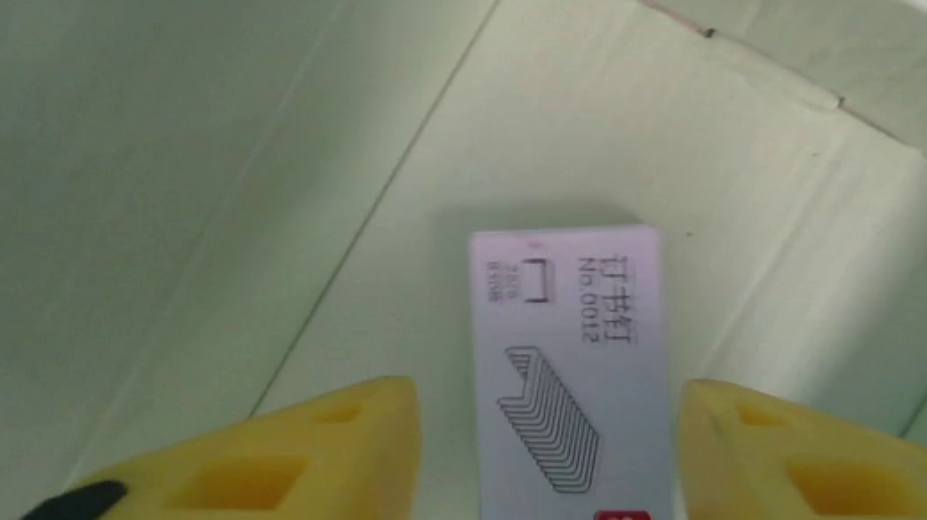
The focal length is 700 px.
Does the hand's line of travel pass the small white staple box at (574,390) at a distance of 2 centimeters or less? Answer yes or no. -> yes
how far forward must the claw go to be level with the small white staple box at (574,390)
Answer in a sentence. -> Depth-wise, along the approach, the small white staple box at (574,390) lies in front of the fingers by 1.2 centimeters.
